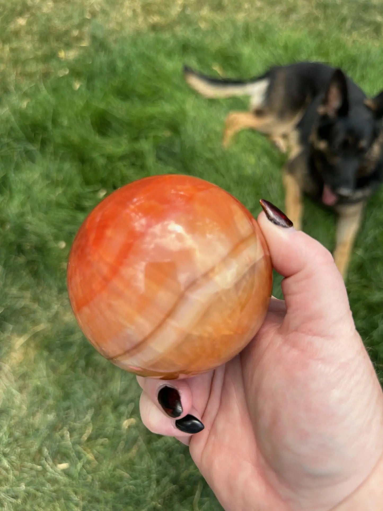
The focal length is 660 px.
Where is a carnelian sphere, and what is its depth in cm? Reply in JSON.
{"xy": [170, 277], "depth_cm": 23.3}
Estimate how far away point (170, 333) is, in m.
0.24
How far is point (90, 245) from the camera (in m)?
0.24
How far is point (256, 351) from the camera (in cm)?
29.1
